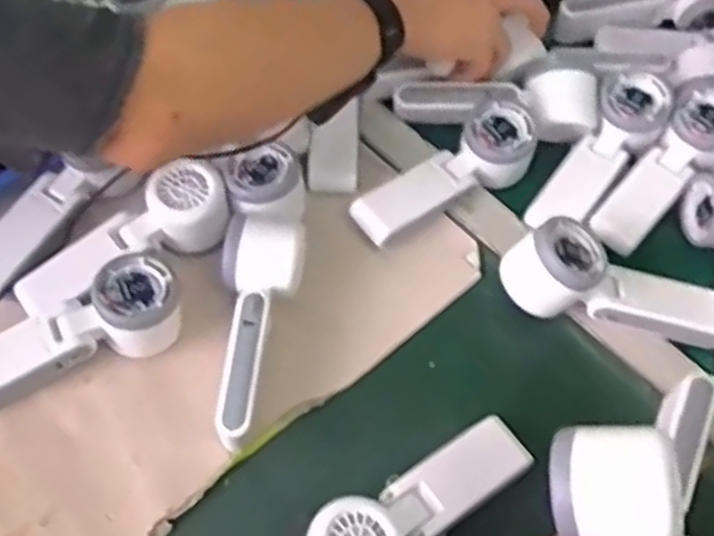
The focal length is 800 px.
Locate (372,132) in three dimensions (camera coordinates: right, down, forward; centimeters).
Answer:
(1.4, -12.1, 71.6)

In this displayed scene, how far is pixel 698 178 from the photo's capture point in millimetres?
665

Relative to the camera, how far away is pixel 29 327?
54.5cm

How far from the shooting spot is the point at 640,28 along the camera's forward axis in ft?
2.537

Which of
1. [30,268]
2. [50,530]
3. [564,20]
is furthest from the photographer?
[564,20]

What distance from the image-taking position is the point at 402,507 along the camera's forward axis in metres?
0.496

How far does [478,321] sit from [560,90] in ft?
0.751

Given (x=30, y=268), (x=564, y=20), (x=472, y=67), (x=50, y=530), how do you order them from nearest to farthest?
(x=50, y=530), (x=30, y=268), (x=472, y=67), (x=564, y=20)

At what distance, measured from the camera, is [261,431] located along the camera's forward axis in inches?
21.54

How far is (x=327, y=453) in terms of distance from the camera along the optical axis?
54.6cm

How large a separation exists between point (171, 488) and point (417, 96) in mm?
378

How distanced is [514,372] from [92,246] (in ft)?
1.070

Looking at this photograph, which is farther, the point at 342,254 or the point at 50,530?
the point at 342,254

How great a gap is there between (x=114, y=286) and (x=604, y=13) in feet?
1.689

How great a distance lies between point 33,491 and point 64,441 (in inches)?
1.46

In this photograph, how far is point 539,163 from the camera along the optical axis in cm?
69.1

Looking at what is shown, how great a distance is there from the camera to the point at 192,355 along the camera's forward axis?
57.1 cm

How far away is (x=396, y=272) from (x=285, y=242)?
4.24 inches

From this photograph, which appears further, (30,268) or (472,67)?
(472,67)

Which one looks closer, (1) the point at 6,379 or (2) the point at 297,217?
(1) the point at 6,379

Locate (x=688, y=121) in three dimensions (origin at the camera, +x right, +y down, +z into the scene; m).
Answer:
(0.275, -0.122, 0.679)

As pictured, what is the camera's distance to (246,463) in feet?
1.765

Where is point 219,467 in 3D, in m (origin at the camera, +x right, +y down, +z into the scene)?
(-0.092, 0.134, 0.532)
